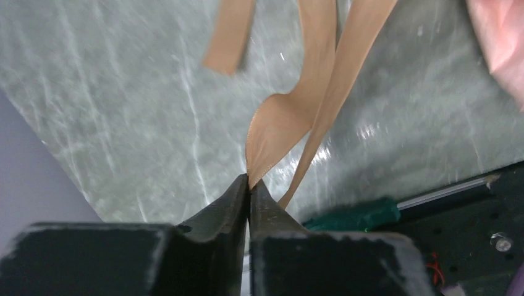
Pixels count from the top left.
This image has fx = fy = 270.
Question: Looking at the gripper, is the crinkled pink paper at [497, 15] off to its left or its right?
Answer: Right!

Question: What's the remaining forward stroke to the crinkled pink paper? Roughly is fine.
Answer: Around 7 cm to go.

